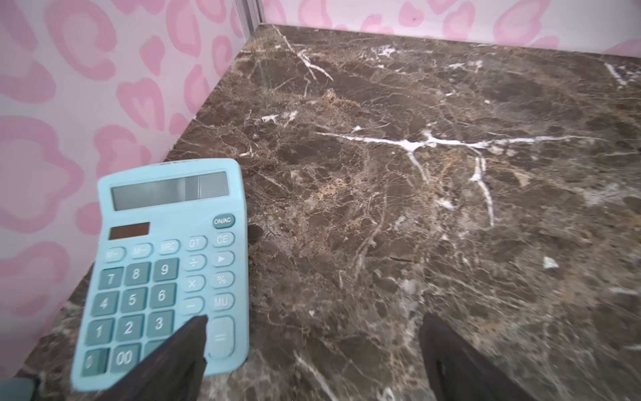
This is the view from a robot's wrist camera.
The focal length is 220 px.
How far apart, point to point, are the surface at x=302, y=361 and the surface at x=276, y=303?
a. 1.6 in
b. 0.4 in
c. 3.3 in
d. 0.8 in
a.
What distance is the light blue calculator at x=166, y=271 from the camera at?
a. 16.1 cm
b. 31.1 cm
a.
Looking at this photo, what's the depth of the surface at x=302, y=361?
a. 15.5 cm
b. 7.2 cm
a.
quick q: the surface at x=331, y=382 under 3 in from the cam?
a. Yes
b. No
b.
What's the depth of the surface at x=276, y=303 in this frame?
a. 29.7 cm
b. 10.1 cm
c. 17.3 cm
c.
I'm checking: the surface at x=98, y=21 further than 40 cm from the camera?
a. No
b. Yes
a.
